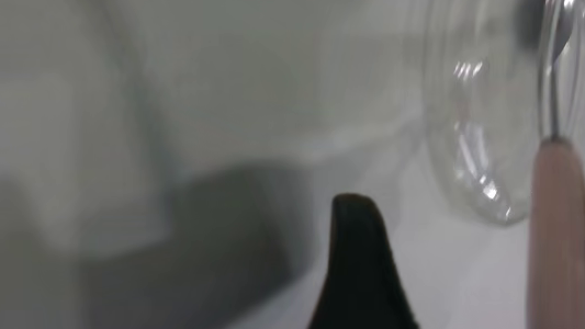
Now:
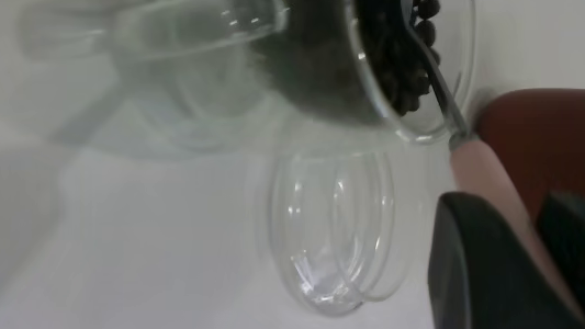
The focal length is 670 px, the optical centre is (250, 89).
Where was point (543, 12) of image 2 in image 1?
out of view
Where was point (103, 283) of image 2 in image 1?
[169, 90]
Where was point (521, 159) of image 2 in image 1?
out of view
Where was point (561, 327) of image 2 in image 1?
on the gripper
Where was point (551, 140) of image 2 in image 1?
out of view
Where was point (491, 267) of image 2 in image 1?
on the gripper
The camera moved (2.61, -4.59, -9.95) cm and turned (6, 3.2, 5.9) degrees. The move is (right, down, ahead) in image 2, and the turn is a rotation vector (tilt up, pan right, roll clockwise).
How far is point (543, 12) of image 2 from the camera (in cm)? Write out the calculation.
In image 1: out of view, so can't triangulate
Estimated depth ≈ 57.4 cm
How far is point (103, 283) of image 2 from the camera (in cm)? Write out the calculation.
In image 1: (169, 90)
Lens distortion: small
Without the rotation = (169, 90) rotated by (-6, -3.2, -5.9) degrees = (134, 171)
Parallax in y = 171 − 283 = -112 px
Pixels from centre = 171 − 89 = 82 px
Depth = (focal length × move down − pixels from centre × move ahead) ÷ parallax = (670 × (-4.59) − 82 × (-9.95)) ÷ (-112) = (-3075.3 − (-815.9)) ÷ (-112) = -2259.4 ÷ (-112) = 20.2 cm
